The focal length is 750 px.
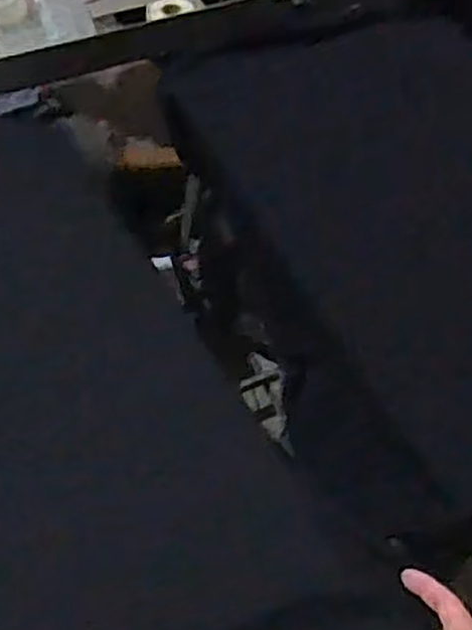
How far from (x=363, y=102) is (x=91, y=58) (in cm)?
36.1

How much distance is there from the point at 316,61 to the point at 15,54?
1.269ft

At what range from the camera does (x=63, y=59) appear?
981 mm

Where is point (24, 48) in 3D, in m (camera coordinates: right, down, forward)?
(-0.263, -0.329, 0.949)

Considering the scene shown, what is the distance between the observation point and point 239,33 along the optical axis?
1.03 meters

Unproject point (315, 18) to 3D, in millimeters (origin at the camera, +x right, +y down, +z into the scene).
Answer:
(106, -395, 1040)

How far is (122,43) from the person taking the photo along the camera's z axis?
39.82 inches

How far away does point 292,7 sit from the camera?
41.60 inches

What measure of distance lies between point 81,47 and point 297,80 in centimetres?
28.7

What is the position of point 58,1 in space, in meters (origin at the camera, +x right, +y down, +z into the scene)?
(-0.240, -0.420, 1.036)

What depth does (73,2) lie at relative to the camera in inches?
41.13

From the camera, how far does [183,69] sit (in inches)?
41.18

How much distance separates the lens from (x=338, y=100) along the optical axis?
3.348 feet

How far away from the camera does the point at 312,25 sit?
1028mm

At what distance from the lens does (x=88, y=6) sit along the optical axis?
42.20 inches
